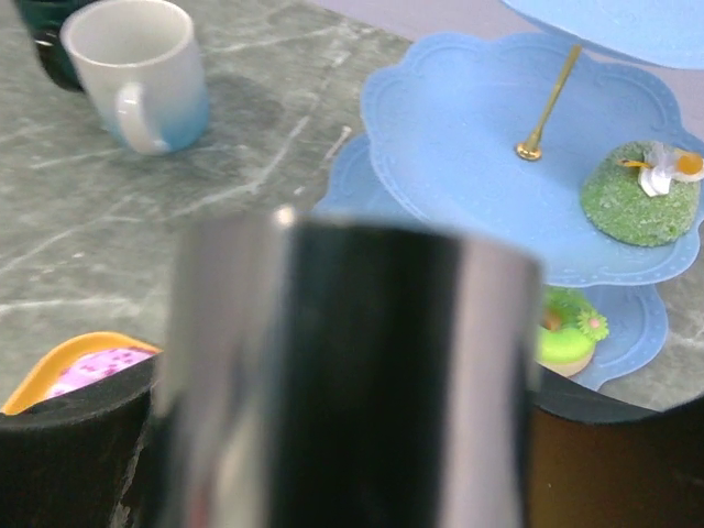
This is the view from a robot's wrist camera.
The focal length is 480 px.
> Does the spot at pixel (35, 343) appear closer to the camera than the spot at pixel (343, 168) in this picture?
Yes.
> how far away is the spot at pixel (144, 231) from the camera in this shot
Around 357 mm.
> Straight-line distance, the spot at pixel (144, 231) to the spot at pixel (54, 333)?
Around 92 mm.
> Which is at a greater distance from the camera, the spot at pixel (123, 184) or the spot at pixel (536, 155)?
The spot at pixel (123, 184).
> Can you tell if the spot at pixel (54, 333) is closer to the camera than the spot at pixel (381, 204)?
Yes.
> The spot at pixel (343, 168) and the spot at pixel (536, 155): distance?
Around 155 mm.
> How far apart, point to point, are the spot at pixel (35, 343) and the spot at pixel (123, 184)?
Around 138 mm.
